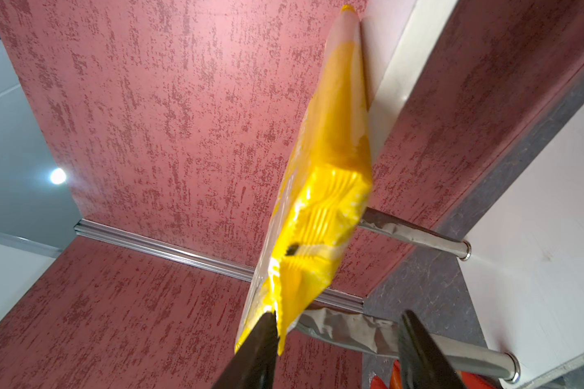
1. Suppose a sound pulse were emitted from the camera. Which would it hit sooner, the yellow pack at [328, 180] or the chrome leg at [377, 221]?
The yellow pack
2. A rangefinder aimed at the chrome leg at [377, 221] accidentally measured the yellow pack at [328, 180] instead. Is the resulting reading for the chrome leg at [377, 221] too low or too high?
Too low
